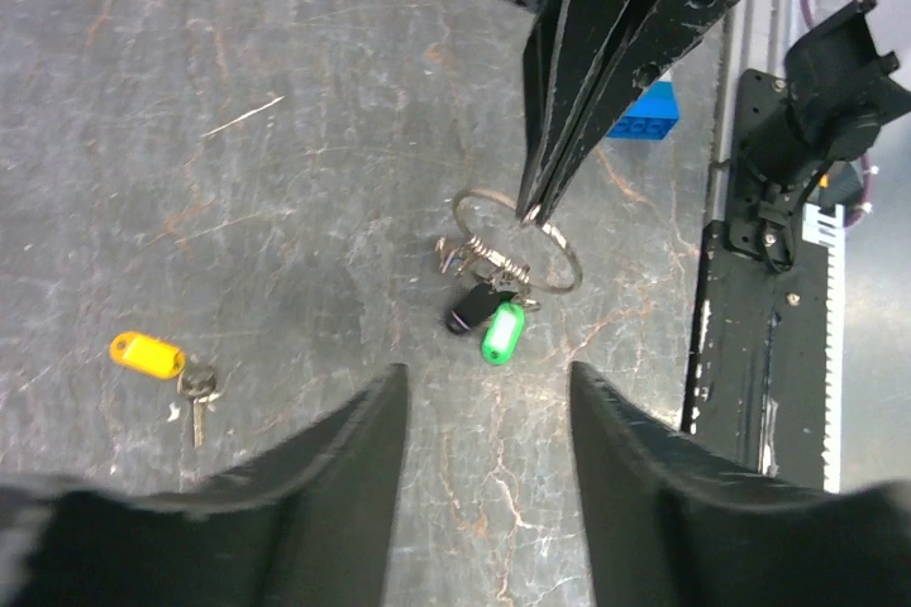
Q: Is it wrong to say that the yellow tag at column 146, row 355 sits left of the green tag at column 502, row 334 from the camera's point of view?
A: no
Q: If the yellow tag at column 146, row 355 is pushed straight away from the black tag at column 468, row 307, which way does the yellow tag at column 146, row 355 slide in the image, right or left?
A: left
